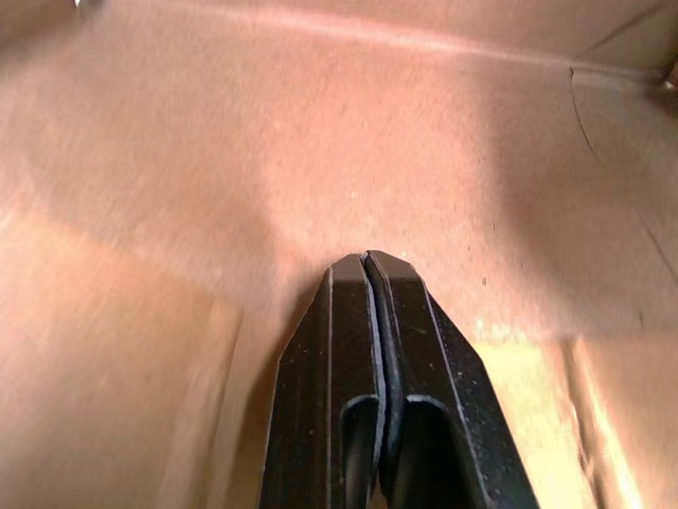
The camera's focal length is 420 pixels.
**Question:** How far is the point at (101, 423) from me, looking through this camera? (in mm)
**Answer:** around 80 mm

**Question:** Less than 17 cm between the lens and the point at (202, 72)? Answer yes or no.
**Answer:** yes

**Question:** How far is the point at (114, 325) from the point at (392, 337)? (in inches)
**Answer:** around 2.4 in

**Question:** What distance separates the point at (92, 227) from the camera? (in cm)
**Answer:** around 10.1 cm

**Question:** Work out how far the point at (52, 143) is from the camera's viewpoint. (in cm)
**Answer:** around 11.1 cm

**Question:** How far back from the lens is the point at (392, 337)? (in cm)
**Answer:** around 6.6 cm

